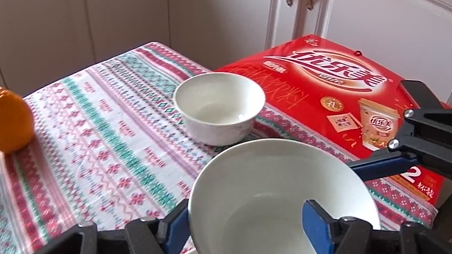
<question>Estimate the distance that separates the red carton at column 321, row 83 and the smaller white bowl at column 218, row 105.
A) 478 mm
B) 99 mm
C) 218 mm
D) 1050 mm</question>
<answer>C</answer>
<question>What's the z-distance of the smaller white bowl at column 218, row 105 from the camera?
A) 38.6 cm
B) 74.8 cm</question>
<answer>A</answer>
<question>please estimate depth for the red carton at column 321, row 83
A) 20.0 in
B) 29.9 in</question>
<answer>A</answer>
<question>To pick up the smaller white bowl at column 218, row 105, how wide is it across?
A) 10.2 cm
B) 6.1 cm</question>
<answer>A</answer>
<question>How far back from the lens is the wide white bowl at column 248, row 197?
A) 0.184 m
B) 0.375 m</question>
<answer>A</answer>
